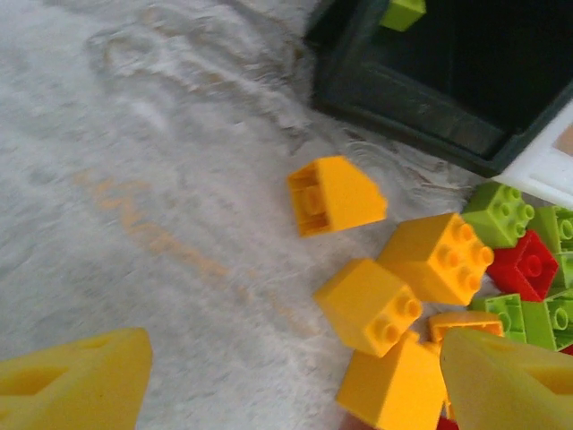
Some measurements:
What would the coordinates of the orange-yellow bricks be in the camera's reference frame (x right, y forward, z up), in millimetres?
34, 155, -40
